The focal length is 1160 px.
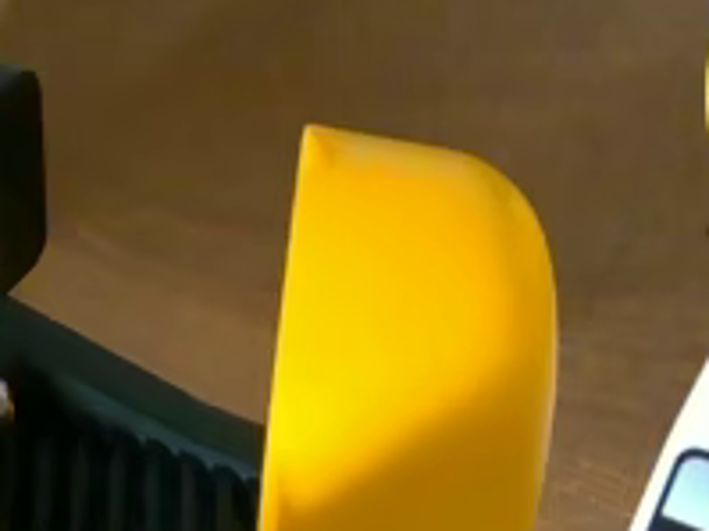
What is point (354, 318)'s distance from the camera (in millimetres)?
119

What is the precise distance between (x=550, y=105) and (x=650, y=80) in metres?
0.04

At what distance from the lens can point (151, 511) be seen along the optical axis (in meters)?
0.15

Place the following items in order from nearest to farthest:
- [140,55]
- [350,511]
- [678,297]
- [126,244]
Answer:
1. [350,511]
2. [678,297]
3. [126,244]
4. [140,55]

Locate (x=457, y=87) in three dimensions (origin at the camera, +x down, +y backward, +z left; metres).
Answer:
(-0.065, -0.444, -0.036)

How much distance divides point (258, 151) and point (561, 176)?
0.574 ft

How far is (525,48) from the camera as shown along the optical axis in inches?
16.90

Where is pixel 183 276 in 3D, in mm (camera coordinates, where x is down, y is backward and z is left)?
(5, -513, 77)

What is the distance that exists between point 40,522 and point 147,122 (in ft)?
1.60

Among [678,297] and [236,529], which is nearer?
[236,529]

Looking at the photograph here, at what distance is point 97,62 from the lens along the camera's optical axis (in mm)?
703

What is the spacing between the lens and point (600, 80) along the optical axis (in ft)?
1.29

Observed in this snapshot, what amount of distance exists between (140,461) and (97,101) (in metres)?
0.55

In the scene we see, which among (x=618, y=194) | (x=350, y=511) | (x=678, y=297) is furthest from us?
(x=618, y=194)

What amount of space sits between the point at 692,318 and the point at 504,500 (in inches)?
8.47

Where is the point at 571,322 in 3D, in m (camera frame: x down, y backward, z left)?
(0.017, -0.350, -0.062)

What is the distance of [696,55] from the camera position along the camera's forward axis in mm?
371

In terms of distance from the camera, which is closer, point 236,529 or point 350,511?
point 350,511

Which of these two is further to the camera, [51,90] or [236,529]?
[51,90]

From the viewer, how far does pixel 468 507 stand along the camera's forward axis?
0.394 feet

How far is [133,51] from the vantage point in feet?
2.20

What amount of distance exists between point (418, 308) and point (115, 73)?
58.7 centimetres

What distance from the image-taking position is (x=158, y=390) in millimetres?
160
